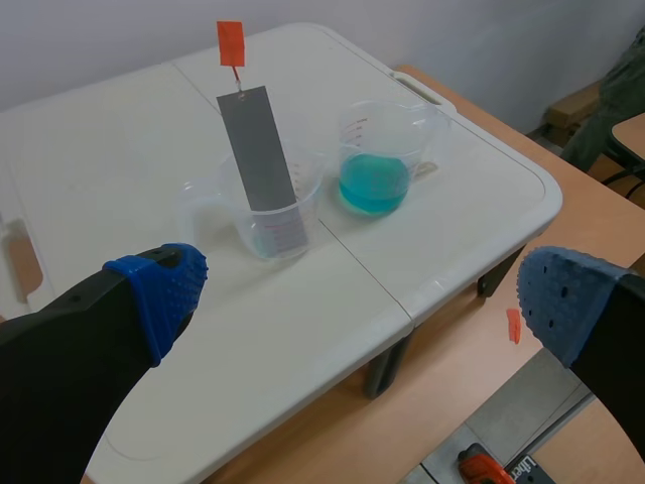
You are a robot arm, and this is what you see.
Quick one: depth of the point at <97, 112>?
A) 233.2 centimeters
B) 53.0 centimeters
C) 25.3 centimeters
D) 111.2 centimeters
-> B) 53.0 centimeters
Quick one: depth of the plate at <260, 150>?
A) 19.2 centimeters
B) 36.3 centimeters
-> B) 36.3 centimeters
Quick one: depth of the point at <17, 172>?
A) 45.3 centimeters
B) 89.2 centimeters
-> A) 45.3 centimeters
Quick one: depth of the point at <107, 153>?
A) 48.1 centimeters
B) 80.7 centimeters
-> A) 48.1 centimeters
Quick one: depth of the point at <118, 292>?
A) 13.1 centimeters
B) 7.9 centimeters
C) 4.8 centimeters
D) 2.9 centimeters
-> B) 7.9 centimeters
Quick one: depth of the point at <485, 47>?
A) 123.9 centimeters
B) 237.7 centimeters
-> A) 123.9 centimeters
